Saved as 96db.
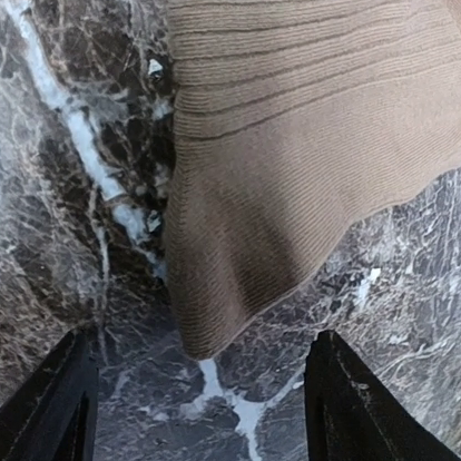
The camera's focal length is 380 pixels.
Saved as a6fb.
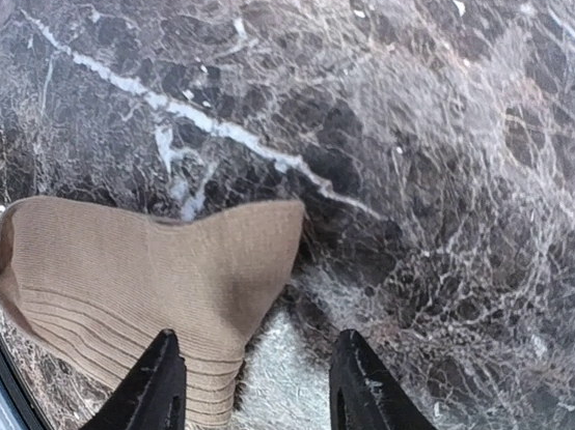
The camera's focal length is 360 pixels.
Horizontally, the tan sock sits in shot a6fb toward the left.
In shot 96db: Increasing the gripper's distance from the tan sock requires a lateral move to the left.
